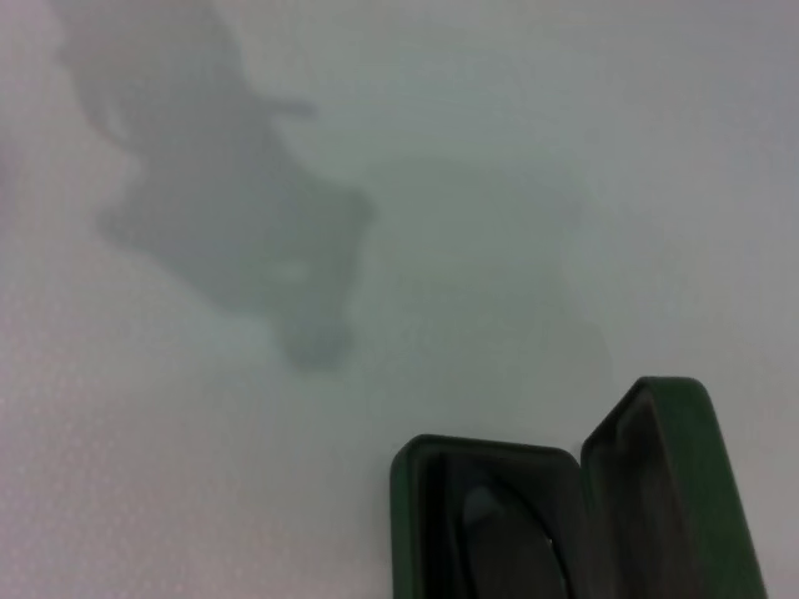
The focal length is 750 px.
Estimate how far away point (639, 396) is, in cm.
17.9
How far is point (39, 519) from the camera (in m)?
0.16
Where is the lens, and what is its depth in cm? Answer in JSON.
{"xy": [496, 539], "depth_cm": 20.1}
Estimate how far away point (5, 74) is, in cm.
21.1
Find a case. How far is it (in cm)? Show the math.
Pixel: (426, 498)
Endpoints: (390, 487), (735, 487)
Size in pixels = 735 − 390 = 345 px
True size ≈ 8.3 cm
Depth = focal length × true size / size in pixels = 750 × 8.3 / 345 = 18.0 cm
